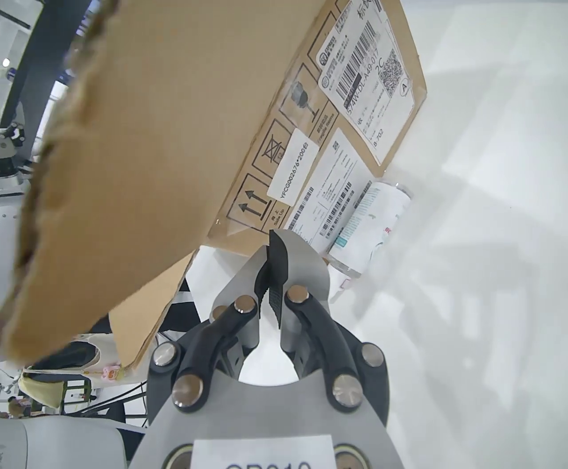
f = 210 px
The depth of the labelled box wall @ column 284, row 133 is 14.5 cm.
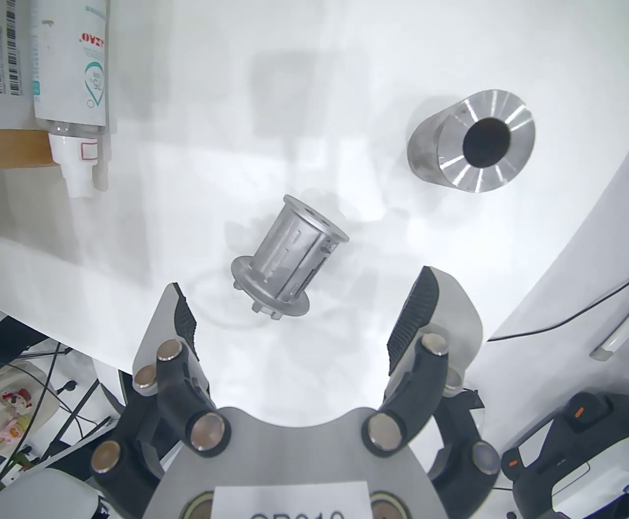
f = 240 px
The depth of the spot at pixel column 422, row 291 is 9.6 cm.
